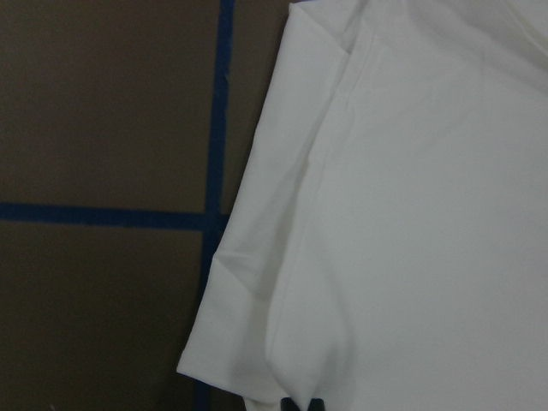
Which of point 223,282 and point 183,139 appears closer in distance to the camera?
point 223,282

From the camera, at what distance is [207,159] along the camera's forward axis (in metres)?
0.24

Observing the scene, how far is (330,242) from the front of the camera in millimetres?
234

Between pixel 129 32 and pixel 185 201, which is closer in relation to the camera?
pixel 185 201

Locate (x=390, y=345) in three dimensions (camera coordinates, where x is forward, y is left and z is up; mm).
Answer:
(226, -66, -78)

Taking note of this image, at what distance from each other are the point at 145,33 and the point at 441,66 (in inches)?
7.71

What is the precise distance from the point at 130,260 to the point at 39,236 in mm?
54

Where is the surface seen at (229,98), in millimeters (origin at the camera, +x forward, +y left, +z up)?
(251, 29, 69)

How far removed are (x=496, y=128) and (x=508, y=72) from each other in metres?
0.04

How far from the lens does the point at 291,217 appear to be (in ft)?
0.77

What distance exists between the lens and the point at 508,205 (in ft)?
0.82

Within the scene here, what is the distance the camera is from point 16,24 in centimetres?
25.7

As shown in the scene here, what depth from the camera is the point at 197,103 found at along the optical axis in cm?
25.0

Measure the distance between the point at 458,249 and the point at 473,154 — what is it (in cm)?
6.2

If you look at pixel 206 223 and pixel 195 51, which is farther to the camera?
pixel 195 51

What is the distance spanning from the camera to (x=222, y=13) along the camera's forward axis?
0.874ft

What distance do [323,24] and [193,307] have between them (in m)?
0.20

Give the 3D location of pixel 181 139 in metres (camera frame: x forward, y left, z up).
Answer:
(0.244, 0.057, 0.042)

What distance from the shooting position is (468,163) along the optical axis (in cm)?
25.3

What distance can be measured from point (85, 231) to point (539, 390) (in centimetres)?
27.7

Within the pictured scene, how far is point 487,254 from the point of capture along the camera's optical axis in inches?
9.57
